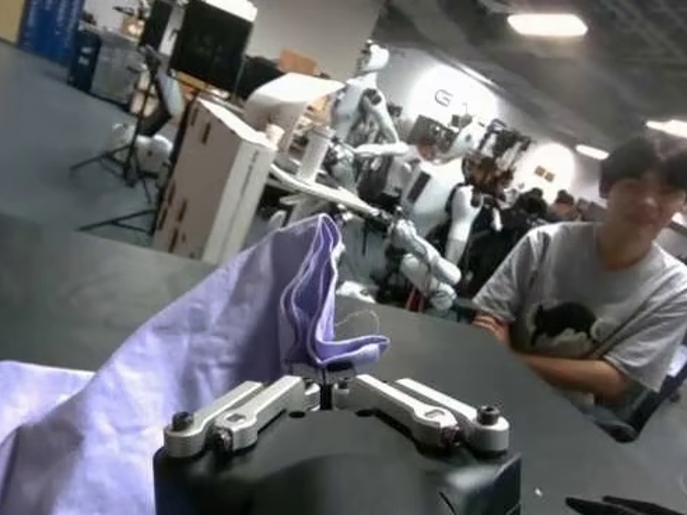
Query: Can you tell how far the surface at (342, 130) is from the camera in m? A rough figure will do. Tell me briefly.
Result: It's roughly 2.95 meters from the lens.
Query: Can you tell how far the surface at (654, 247) is from the camera in m? A rough figure will do. Tell me briefly.
Result: It's roughly 1.19 meters from the lens.
Query: Can you tell how far the surface at (171, 38) is from the camera in m? A rough figure will do. Tell me briefly.
Result: It's roughly 2.74 meters from the lens.
Query: Can you tell how far the surface at (624, 389) is from the camera in m? A rough figure will do. Tell me briefly.
Result: It's roughly 1.15 meters from the lens.
Query: Can you tell how far the surface at (637, 170) is from the camera in m? A rough figure will do. Tell me briefly.
Result: It's roughly 1.09 meters from the lens.
Query: Can you tell how far the surface at (619, 455) is from the camera in m? A rough figure will do. Tell me briefly.
Result: It's roughly 0.69 meters from the lens.
Query: What distance separates the surface at (357, 93) from the camera in m? A rough figure will do. Tell me briefly.
Result: About 2.86 meters.
